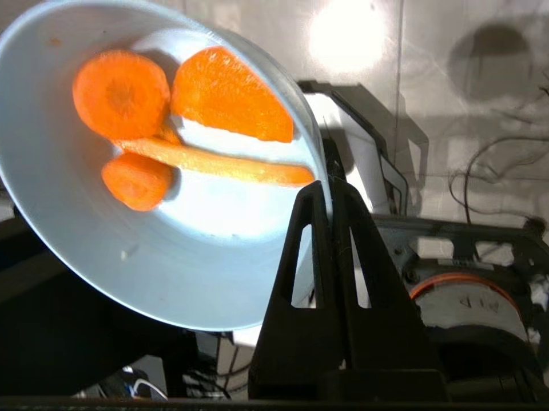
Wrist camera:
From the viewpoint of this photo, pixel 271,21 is 1038 millimetres away.
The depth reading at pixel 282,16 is 1024 millimetres.
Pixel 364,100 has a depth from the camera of 1031 millimetres.
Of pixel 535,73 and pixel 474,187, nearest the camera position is pixel 535,73.
